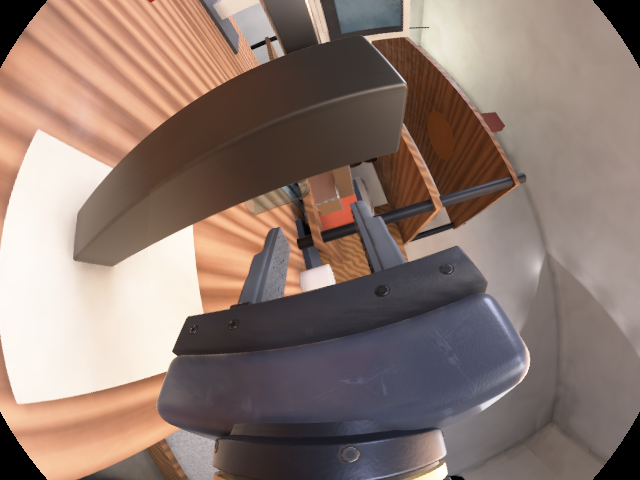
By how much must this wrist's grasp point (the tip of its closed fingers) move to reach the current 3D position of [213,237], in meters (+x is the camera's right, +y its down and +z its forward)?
(-0.160, 0.006, 0.149)

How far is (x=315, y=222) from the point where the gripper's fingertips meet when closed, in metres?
0.602

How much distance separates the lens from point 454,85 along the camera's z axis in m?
0.740

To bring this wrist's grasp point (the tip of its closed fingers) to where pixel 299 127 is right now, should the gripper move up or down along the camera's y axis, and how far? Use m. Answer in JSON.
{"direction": "up", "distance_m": 0.025}

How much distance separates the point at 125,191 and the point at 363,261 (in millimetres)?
1310

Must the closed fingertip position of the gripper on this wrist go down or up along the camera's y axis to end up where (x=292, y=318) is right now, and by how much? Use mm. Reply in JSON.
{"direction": "down", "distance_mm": 33}

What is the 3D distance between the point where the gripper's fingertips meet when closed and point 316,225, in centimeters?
59.8

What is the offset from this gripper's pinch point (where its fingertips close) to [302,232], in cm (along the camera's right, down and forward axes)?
(-6.4, -1.8, 65.6)

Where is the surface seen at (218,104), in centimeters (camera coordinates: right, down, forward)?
(-3.8, -5.1, 6.5)

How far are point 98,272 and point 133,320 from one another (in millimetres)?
50

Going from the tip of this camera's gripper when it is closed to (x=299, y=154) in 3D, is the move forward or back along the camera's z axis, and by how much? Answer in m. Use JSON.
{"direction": "back", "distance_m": 0.080}

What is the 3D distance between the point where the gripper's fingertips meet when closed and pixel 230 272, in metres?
0.228

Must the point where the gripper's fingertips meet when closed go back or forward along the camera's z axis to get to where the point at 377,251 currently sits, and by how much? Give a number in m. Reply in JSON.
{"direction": "back", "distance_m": 0.062}

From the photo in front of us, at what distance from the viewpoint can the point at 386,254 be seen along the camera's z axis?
0.091 metres

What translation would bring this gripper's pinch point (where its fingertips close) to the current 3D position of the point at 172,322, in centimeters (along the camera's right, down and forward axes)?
(-14.4, 9.1, 1.5)

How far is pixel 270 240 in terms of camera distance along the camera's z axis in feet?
0.457

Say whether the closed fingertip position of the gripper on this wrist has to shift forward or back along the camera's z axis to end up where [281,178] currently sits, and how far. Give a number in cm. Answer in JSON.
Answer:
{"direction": "back", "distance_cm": 6.8}

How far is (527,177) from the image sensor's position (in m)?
1.282

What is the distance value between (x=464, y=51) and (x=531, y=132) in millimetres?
1092

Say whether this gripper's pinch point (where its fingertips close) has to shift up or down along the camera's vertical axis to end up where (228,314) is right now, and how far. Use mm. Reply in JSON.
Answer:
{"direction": "down", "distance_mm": 37}
